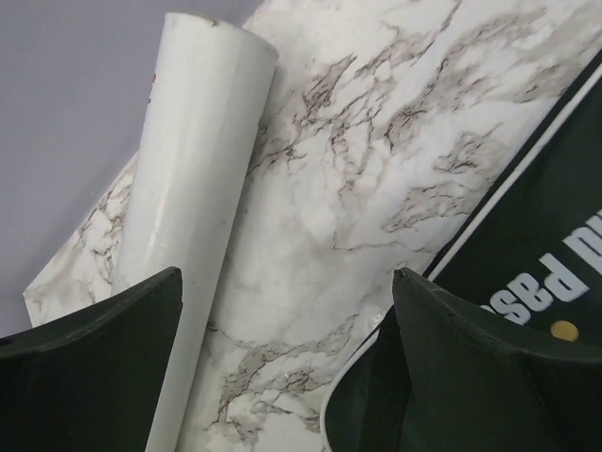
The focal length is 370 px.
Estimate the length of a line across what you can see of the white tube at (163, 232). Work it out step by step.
True size ~ 6.3 cm
Edges: (125, 224), (225, 245)
Size in pixels = sqrt((225 - 125)**2 + (245 - 224)**2) = 102 px
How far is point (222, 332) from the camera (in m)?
0.265
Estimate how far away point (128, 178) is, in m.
0.317
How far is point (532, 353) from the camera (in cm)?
6.6
